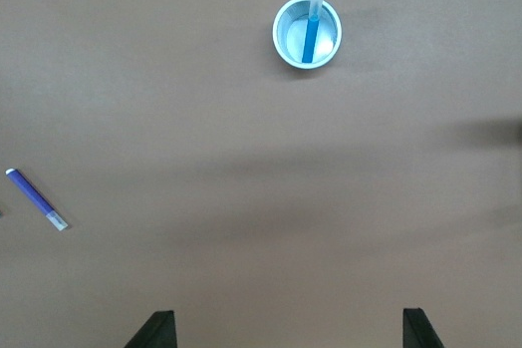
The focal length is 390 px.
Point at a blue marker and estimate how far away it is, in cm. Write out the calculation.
Pixel: (15, 175)
Endpoints: (9, 169), (64, 228)
Apparent size = √((64 − 9)² + (228 − 169)²) = 81 px
Real size ≈ 13.2 cm
Distance = focal length × real size / apparent size = 390 × 13.2 / 81 = 63.6 cm
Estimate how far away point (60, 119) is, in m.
0.64
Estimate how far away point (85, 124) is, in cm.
63.6
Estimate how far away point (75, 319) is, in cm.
71.5
